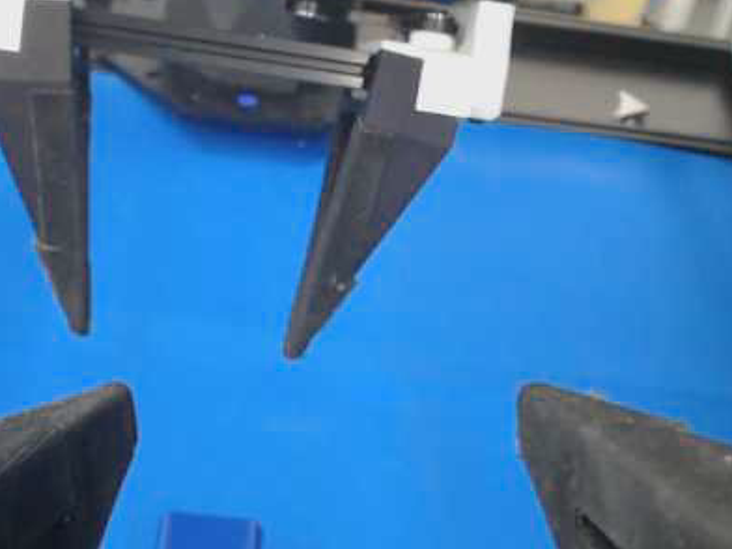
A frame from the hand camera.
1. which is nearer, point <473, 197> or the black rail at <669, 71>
When point <473, 197> and the black rail at <669, 71> are compared by distance to the camera, the closer is point <473, 197>.
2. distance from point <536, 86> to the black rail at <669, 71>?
Going straight from point <536, 86> to the black rail at <669, 71> covers 128 millimetres.
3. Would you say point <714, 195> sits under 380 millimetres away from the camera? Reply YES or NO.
NO
